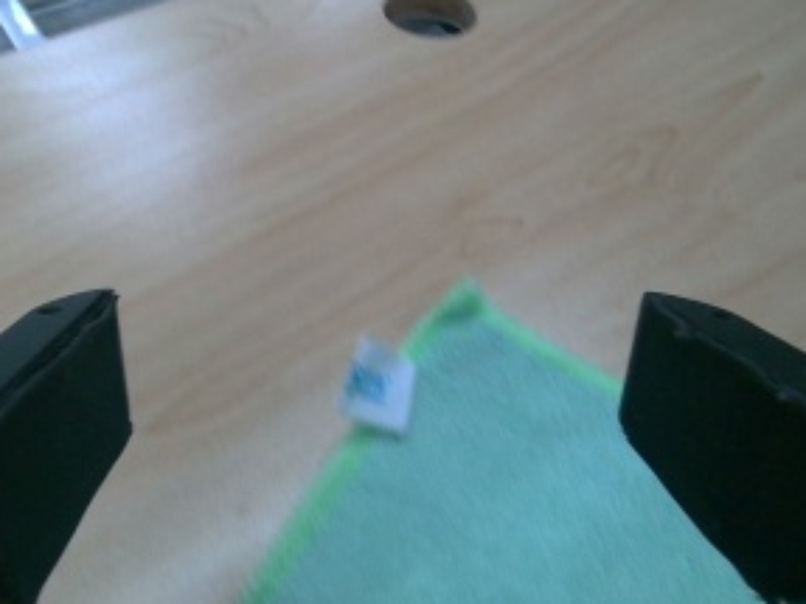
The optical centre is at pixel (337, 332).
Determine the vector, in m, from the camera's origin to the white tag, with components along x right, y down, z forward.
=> 0.012, 0.020, 0.191
